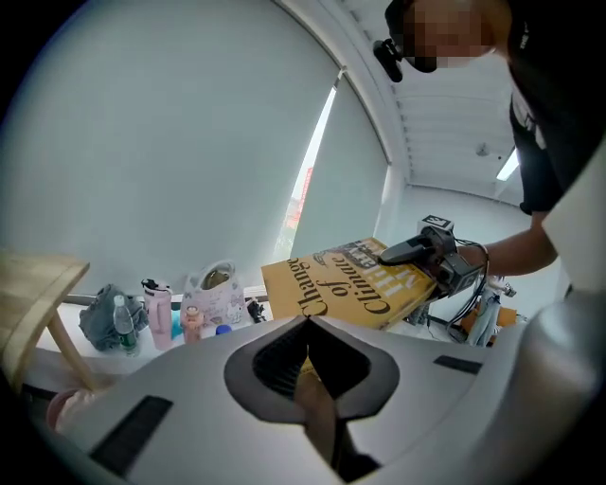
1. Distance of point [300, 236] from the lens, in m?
0.975
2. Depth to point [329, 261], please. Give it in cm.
22.9
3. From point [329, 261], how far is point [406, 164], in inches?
119.8
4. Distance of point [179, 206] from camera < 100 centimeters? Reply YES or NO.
YES.
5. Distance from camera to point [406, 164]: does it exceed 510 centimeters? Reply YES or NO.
NO.
